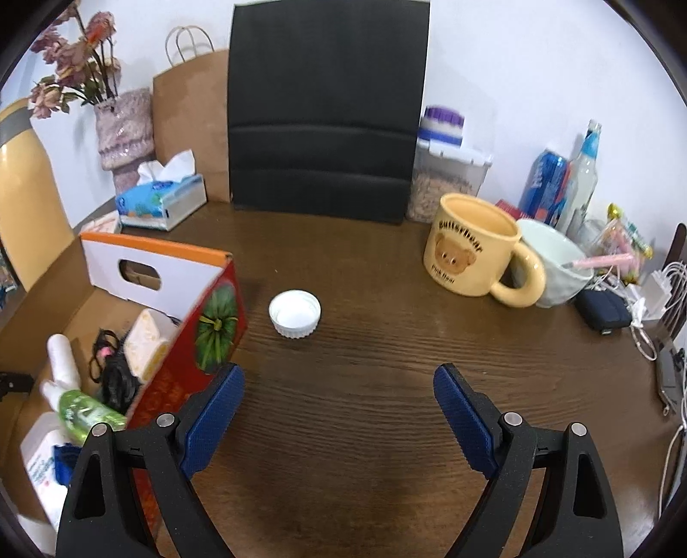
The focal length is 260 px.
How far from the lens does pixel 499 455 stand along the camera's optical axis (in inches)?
2.17

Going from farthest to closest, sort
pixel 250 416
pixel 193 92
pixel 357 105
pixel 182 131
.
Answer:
1. pixel 182 131
2. pixel 193 92
3. pixel 357 105
4. pixel 250 416

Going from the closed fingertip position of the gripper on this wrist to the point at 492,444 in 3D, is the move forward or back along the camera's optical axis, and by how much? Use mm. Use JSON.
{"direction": "back", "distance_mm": 71}

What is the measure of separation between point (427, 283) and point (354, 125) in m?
0.206

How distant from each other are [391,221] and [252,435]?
1.000 ft

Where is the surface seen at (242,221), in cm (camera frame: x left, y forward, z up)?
(13.3, 33.8, 9.6)

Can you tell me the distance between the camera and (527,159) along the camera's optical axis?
33.8 cm

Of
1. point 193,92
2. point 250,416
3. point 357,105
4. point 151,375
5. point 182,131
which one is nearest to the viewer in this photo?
point 151,375

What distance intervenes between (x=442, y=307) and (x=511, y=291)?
80 millimetres

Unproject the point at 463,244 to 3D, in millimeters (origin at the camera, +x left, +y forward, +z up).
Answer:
(-115, 222, 44)

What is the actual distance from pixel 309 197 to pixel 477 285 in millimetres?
239

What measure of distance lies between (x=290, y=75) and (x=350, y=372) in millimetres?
331

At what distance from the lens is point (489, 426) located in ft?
0.212

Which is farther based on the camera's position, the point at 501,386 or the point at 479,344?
the point at 479,344

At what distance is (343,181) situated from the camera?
0.322m

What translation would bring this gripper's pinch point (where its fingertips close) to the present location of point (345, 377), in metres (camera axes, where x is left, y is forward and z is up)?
(-0.003, 0.052, -0.024)

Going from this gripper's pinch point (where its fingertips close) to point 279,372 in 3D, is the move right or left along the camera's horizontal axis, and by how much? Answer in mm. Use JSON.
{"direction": "left", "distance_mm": 44}

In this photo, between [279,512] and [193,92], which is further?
[193,92]

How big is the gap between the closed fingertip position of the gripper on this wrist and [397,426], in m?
0.069

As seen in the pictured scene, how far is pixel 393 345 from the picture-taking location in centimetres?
20.4

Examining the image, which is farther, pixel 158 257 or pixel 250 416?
pixel 158 257

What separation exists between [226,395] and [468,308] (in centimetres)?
22.8

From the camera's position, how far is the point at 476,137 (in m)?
0.341

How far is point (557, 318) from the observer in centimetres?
23.4

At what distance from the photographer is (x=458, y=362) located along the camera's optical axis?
0.192 meters

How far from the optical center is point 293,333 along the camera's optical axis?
0.199m

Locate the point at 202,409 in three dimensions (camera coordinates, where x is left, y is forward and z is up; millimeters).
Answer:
(45, 73, -39)
